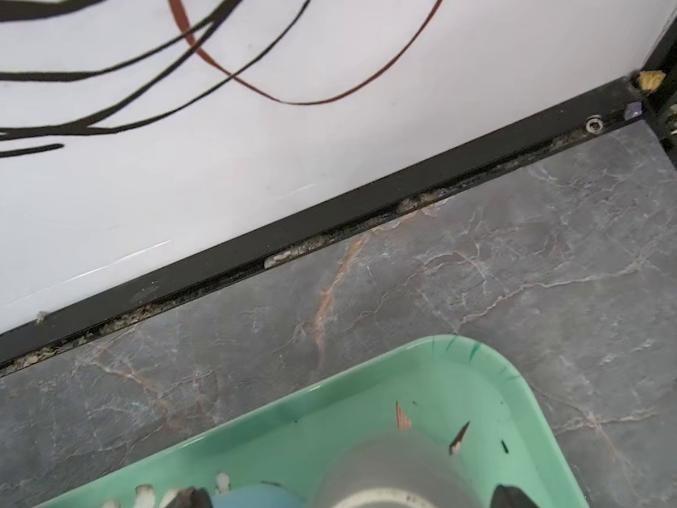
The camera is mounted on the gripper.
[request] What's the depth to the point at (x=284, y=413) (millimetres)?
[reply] 215
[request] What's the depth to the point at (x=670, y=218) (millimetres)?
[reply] 221
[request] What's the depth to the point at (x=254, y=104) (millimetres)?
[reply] 207
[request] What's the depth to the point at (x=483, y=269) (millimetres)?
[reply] 231
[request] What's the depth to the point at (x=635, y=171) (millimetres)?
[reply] 234
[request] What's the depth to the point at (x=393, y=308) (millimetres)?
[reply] 234
